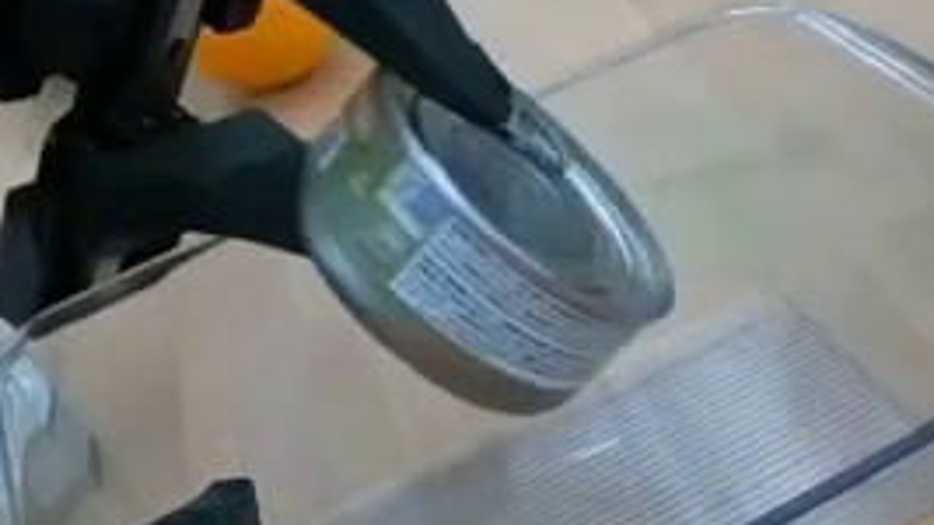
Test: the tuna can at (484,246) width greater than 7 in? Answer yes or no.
no
